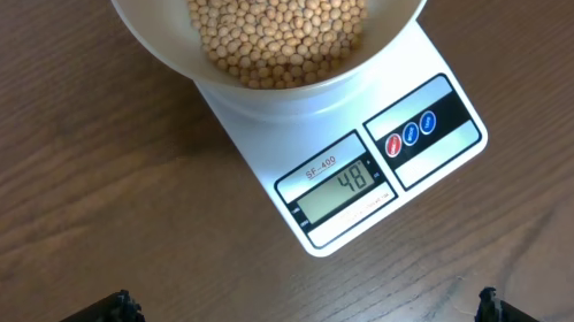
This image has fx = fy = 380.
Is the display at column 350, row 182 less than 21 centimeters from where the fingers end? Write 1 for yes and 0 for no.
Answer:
1
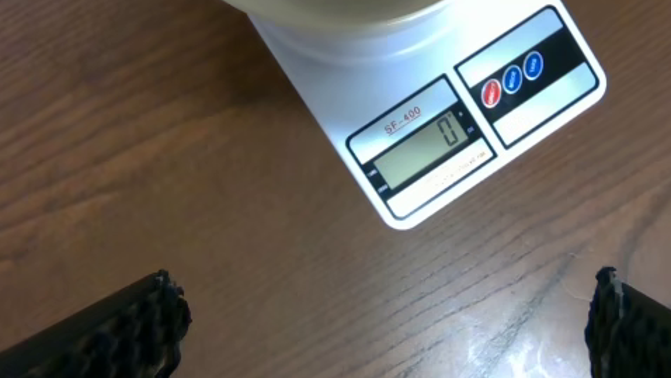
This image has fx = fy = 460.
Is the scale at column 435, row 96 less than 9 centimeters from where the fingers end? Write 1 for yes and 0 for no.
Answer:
0
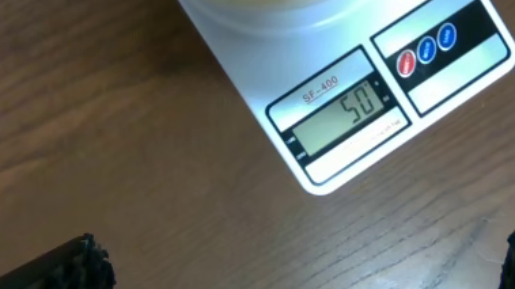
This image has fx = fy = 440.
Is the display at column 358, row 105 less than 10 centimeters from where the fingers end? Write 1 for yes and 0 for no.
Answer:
0
